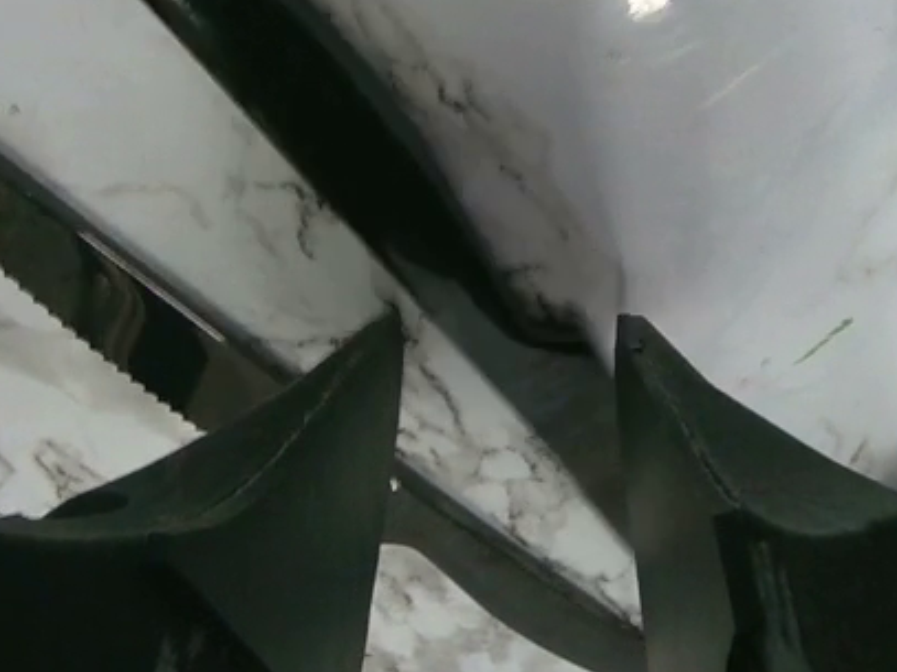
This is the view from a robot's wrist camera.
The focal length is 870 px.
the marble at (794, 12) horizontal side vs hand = right
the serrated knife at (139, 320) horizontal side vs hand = left
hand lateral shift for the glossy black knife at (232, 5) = left 3.4cm
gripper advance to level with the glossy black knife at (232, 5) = 1.4cm
